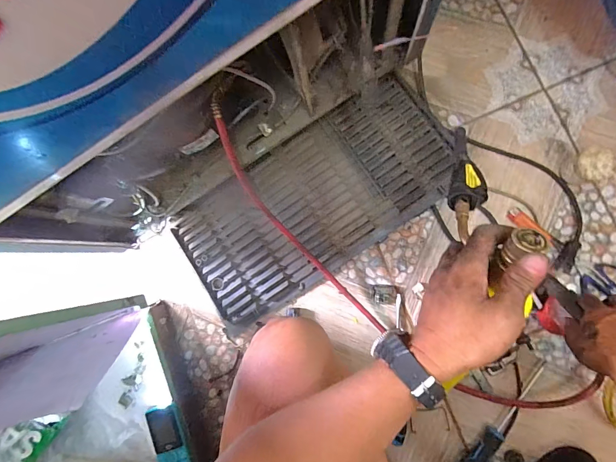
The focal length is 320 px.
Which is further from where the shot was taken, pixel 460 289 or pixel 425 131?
pixel 425 131

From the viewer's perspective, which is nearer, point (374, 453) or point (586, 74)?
point (374, 453)

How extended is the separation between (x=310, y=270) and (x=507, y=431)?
446 millimetres

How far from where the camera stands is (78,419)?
0.53 m

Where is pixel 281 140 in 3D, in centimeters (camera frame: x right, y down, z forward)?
(-4.8, -16.0, 57.3)

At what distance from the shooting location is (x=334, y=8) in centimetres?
42.8

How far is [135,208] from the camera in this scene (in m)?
0.56

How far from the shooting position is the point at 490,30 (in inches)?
24.78

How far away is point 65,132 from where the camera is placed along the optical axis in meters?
0.45

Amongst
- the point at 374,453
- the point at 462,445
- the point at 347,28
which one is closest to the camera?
the point at 374,453

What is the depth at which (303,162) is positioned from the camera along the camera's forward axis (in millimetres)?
638

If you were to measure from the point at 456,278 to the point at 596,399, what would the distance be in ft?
1.69

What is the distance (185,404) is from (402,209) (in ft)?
1.86

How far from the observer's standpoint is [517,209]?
58.9 centimetres

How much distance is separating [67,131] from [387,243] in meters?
0.54

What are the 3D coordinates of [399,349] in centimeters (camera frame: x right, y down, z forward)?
(8.0, 10.4, 28.4)

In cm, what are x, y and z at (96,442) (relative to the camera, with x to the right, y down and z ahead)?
(-33.9, 33.8, 51.8)

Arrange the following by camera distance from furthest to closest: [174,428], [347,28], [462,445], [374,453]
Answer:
[462,445] > [174,428] > [347,28] > [374,453]

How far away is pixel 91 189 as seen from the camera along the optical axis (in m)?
0.46

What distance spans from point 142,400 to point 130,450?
71 mm

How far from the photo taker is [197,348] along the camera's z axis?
0.66 meters

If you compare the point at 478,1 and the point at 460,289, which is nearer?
the point at 460,289

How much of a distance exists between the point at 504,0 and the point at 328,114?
0.41 metres
